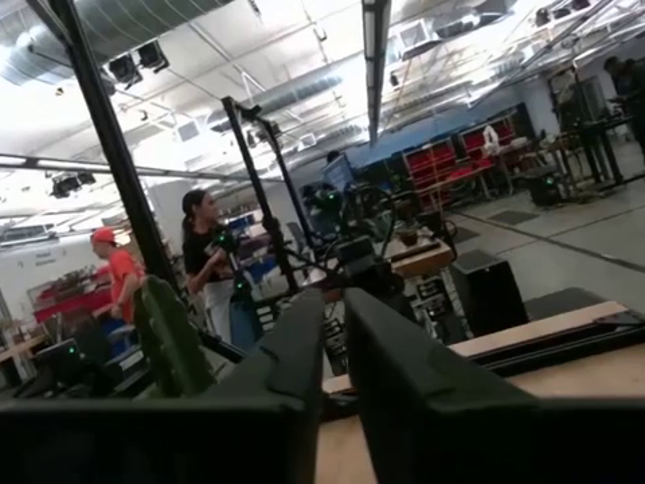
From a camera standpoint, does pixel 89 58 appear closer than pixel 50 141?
Yes

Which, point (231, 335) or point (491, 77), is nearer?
point (231, 335)

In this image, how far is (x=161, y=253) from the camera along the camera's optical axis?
2.446ft

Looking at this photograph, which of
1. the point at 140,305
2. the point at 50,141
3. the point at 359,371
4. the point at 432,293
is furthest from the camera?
the point at 50,141

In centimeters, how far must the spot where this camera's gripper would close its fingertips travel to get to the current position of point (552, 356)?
71.3

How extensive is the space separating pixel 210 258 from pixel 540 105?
4.841m

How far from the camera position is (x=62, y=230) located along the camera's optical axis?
200.73 inches

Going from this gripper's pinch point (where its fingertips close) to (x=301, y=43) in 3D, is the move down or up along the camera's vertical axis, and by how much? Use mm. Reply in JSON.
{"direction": "up", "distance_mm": 2081}

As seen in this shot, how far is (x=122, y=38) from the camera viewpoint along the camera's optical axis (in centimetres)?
279.4

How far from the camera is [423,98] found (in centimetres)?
549.1

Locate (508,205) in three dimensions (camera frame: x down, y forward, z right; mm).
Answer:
(-471, 5685, 2350)

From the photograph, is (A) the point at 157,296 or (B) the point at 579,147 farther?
(B) the point at 579,147

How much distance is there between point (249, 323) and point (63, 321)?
1865 mm

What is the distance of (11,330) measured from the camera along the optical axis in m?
3.223

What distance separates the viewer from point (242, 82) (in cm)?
493.1

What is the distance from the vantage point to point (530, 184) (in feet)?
18.258

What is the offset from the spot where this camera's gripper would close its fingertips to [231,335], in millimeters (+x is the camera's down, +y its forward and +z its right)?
(512, 2341, -522)

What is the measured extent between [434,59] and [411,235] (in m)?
3.812

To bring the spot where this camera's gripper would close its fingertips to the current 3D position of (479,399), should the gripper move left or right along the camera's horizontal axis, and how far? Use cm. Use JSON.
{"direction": "right", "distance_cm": 1.8}

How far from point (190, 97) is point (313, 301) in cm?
514.7

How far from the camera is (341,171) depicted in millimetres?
3021

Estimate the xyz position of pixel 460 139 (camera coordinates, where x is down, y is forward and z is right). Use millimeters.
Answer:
(-1284, 5546, 1706)

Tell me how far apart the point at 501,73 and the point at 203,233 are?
463.6 centimetres

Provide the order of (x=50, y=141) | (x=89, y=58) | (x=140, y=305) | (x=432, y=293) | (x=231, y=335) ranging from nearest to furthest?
(x=140, y=305) → (x=432, y=293) → (x=89, y=58) → (x=231, y=335) → (x=50, y=141)

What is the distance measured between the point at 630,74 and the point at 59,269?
7.040 metres

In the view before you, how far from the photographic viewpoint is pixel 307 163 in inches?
208.93

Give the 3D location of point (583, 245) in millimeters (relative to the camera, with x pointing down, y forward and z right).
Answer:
(29, 3980, 2296)
